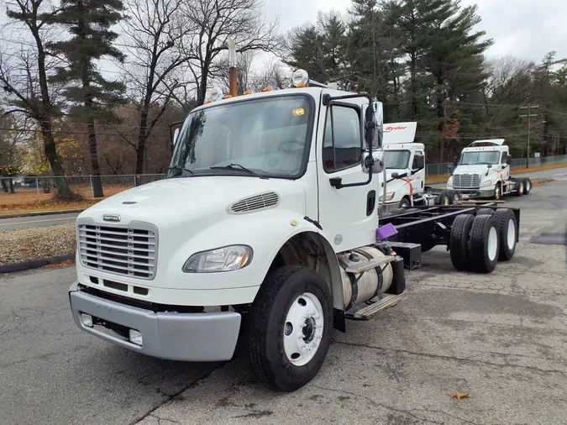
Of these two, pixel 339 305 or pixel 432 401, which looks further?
pixel 339 305

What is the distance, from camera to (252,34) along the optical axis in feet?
111

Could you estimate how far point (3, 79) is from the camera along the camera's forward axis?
84.9 ft

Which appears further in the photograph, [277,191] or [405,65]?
[405,65]

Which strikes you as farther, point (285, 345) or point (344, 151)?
point (344, 151)

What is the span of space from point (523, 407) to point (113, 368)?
347 cm

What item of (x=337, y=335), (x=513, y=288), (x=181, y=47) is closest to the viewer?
(x=337, y=335)

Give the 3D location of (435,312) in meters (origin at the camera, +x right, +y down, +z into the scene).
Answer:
(1.91, 1.25, 5.56)

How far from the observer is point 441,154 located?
176ft

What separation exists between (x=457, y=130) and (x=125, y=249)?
5210 cm

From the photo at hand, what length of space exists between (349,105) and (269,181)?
1.34 meters

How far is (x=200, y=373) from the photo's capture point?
4.01 m

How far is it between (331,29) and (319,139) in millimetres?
39875

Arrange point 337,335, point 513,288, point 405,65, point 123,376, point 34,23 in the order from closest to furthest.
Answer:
1. point 123,376
2. point 337,335
3. point 513,288
4. point 34,23
5. point 405,65

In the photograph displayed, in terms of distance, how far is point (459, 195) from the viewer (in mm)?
19531

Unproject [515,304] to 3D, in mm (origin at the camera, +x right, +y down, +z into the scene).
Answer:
(3015, 1196, 5762)

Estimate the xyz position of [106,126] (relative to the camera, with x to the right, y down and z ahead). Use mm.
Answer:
(-12587, -6115, 31469)

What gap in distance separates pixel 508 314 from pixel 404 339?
64.0 inches

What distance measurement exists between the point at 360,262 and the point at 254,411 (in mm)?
1856

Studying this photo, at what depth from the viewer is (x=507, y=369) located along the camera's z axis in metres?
3.91

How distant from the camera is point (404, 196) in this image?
15.1 metres

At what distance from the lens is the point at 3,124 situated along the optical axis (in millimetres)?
27234

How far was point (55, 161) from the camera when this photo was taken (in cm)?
2873
